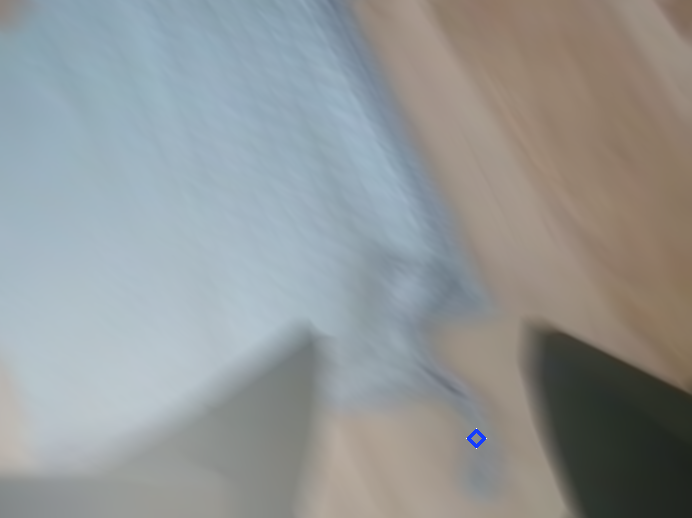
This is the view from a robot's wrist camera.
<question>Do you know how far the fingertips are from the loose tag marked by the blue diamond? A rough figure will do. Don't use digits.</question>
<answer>Four centimetres</answer>
